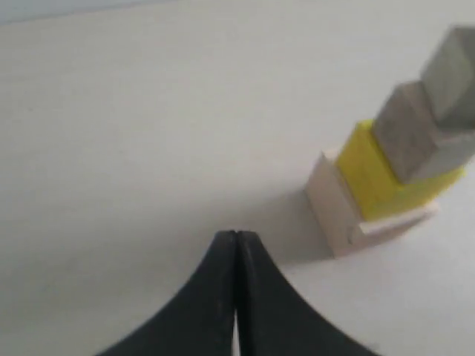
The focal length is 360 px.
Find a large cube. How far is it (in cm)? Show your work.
Position in the image: (421, 150)
Endpoints: (383, 108), (453, 169)
Size in pixels = √((453 − 383)² + (169 − 108)²) = 93 px
True size ≈ 6.5 cm
Distance = focal length × true size / size in pixels = 360 × 6.5 / 93 = 25.2 cm
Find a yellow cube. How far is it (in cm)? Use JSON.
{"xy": [381, 196], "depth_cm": 27.7}
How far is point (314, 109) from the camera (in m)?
0.466
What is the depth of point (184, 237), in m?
0.374
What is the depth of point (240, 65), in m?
0.489
